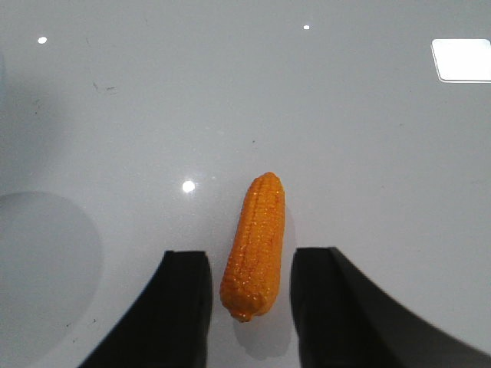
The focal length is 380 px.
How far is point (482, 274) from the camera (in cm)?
32.4
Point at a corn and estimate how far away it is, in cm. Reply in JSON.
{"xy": [249, 287], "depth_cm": 27.9}
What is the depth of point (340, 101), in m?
0.438
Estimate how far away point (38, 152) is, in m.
0.428
